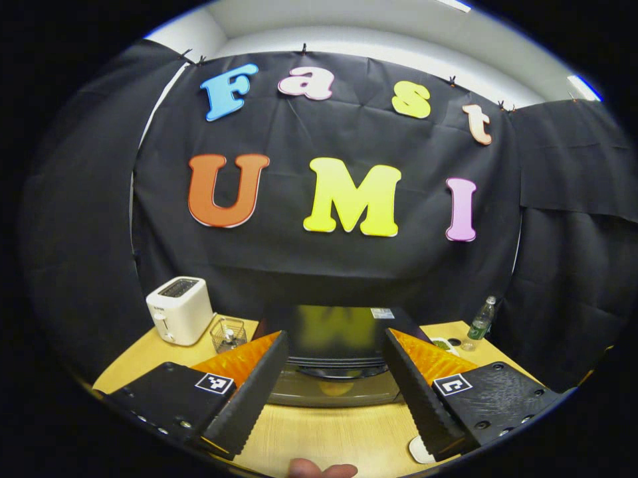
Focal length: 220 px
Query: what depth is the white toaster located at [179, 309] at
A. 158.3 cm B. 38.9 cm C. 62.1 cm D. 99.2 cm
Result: B
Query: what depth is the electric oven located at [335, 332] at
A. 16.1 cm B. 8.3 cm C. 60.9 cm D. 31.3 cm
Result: D
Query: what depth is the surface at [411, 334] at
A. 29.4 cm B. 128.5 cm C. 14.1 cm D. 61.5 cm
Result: A
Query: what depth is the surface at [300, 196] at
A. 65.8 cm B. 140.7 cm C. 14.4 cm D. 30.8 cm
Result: A
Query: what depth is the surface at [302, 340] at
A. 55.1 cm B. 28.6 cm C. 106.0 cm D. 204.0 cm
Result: B
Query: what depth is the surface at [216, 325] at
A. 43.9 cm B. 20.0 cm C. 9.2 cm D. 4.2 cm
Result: A
